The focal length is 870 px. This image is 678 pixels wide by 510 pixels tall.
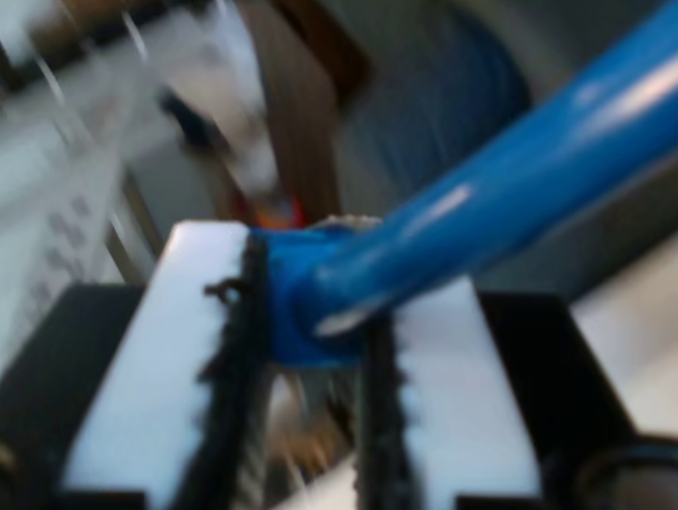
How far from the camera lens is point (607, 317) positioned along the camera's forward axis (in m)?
1.74

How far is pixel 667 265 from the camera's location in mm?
1785

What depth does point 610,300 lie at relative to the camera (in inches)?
69.35

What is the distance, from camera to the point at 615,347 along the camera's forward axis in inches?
66.94

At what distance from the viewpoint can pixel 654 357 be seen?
167.4 cm

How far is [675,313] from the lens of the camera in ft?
5.64
